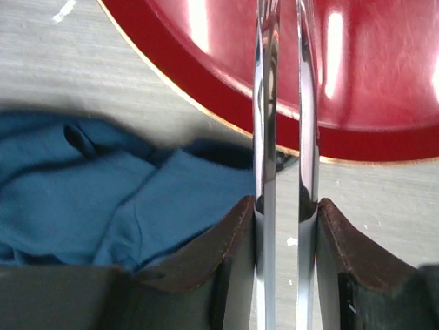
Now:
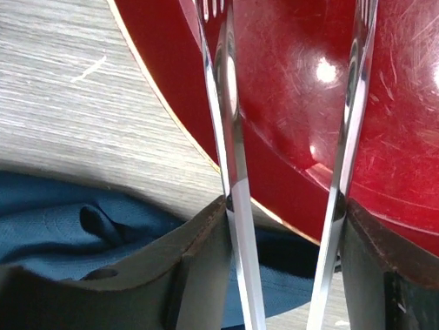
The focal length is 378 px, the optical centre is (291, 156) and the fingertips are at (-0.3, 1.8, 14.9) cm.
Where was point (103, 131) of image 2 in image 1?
[78, 62]
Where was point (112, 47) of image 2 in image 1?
out of view
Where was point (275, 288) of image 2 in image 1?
[222, 184]
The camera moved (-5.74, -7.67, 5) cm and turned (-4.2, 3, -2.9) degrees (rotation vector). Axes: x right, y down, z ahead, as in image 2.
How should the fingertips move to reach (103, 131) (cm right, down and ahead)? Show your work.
Same point in image 1: (78, 62)
Lens distortion: small
Without the rotation = (78, 62) rotated by (4.2, -3, 2.9) degrees = (52, 17)
Parallax in y = 17 - 131 = -114 px
Pixels from centre = 17 - 156 = -139 px
Depth = (focal length · move down - pixels from centre · move ahead) / parallax = (378 · (-7.67) - (-139) · 5) / (-114) = (-2899.26 - (-695)) / (-114) = -2204.26 / (-114) = 19.3 cm
Right of the camera = (x - centre x) · depth / focal length = (103 - 291) · 19.3 / 378 = -9.6 cm
Down from the camera = (y - centre y) · depth / focal length = (131 - 156) · 19.3 / 378 = -1.3 cm
Offset = (right, down, depth) - fingertips = (-9.6, -1.3, 19.3) - (-0.3, 1.8, 14.9) = (-9.3, -3.1, 4.4) cm
Would closing now pinch that exact spot? no
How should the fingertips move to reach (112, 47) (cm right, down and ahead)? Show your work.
Same point in image 1: out of view, so can't triangulate
Depth by eye ≈ 15.5 cm
Right of the camera = (x - centre x) · depth / focal length = (112 - 291) · 15.5 / 378 = -7.3 cm
Down from the camera = (y - centre y) · depth / focal length = (47 - 156) · 15.5 / 378 = -4.5 cm
Offset = (right, down, depth) - fingertips = (-7.3, -4.5, 15.5) - (-0.3, 1.8, 14.9) = (-7.0, -6.3, 0.6) cm
Would closing now pinch that exact spot? no
